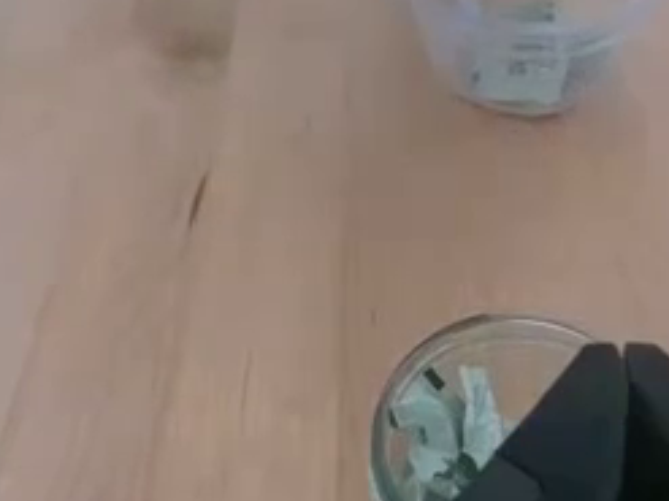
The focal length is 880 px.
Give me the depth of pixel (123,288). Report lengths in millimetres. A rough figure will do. 301
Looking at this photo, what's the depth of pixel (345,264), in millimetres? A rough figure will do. 297
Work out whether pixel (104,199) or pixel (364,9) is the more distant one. pixel (364,9)
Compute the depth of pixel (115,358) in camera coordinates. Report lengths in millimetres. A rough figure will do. 283
